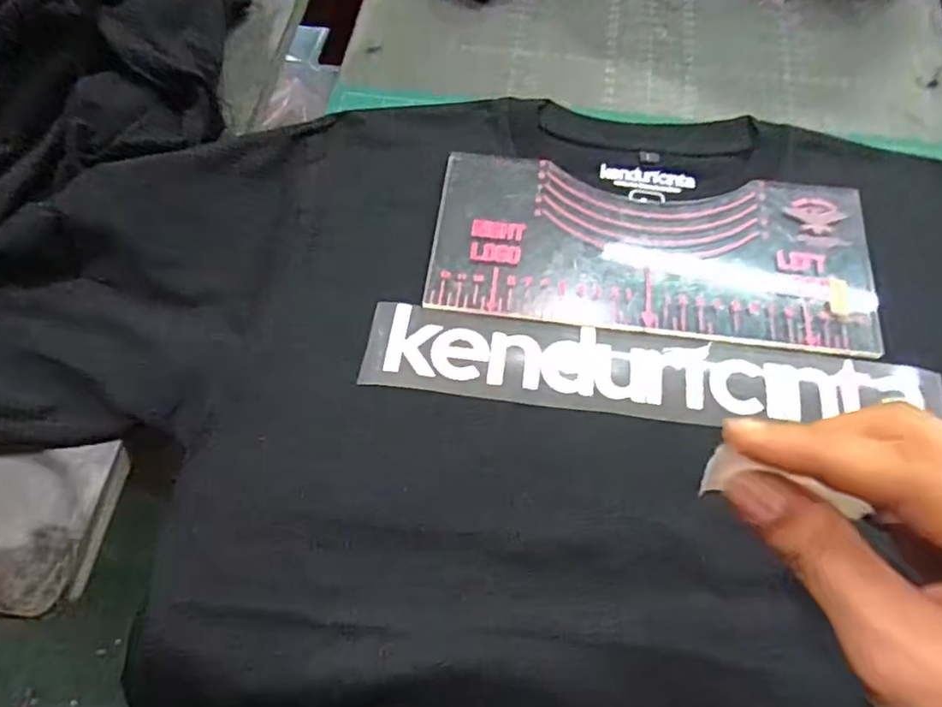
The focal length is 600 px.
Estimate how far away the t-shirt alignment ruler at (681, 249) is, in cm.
36.4
